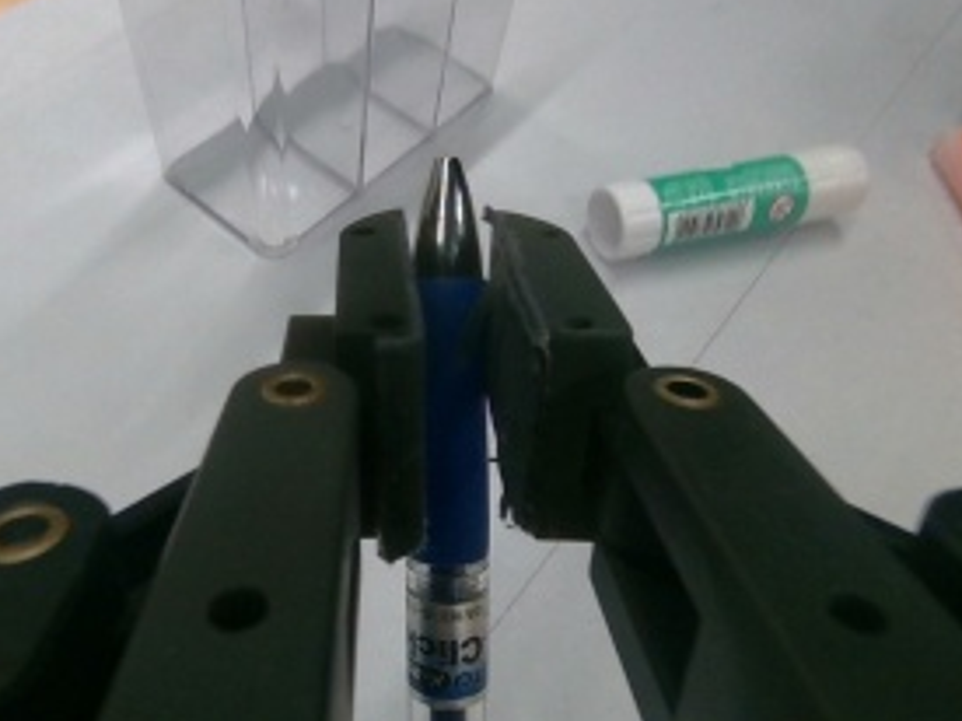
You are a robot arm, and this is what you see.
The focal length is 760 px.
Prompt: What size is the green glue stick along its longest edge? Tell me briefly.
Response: It's about 9.8 centimetres long.

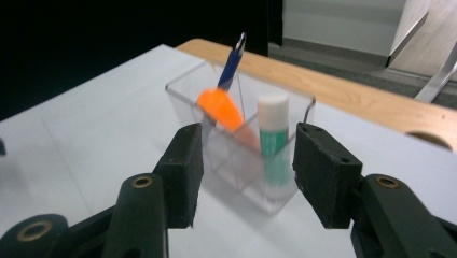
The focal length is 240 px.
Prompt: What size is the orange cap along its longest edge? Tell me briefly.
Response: It's about 4.4 centimetres long.

